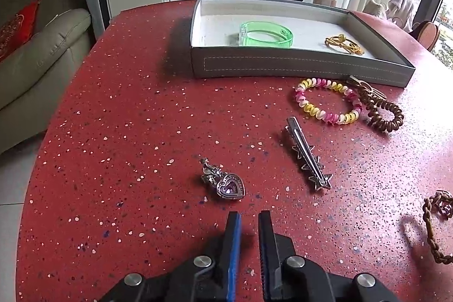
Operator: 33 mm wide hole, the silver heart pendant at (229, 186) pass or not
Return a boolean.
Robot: True
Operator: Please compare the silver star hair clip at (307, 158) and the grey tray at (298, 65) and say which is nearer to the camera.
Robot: silver star hair clip
